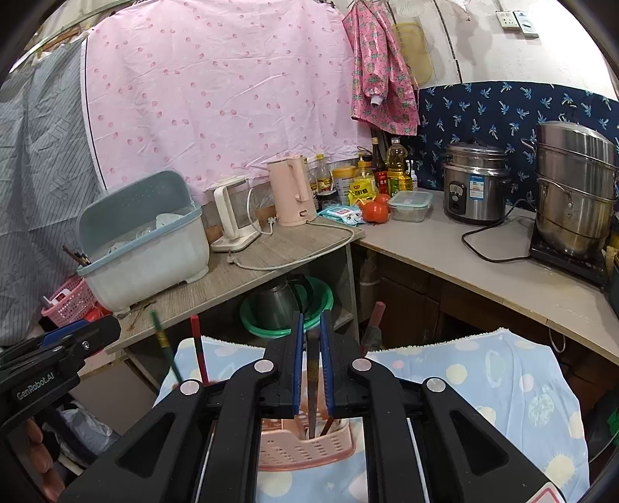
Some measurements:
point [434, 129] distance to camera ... 87.1 centimeters
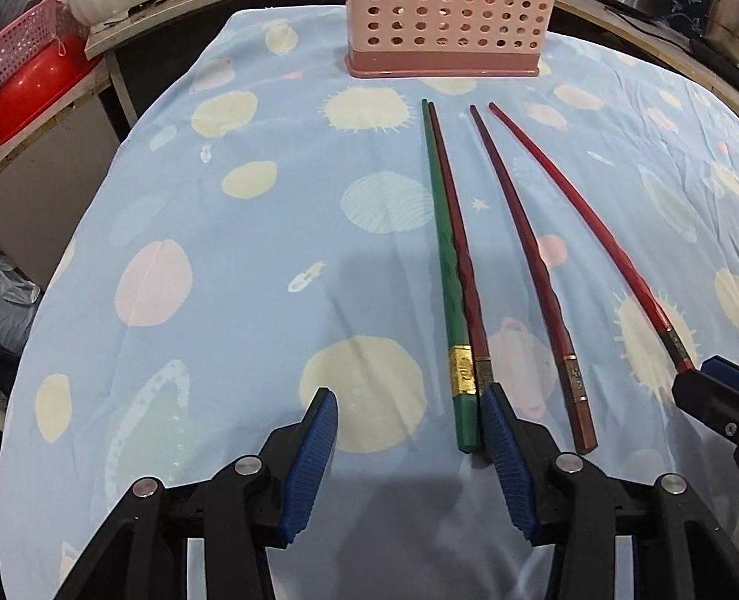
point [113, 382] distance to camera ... 13.3 centimeters
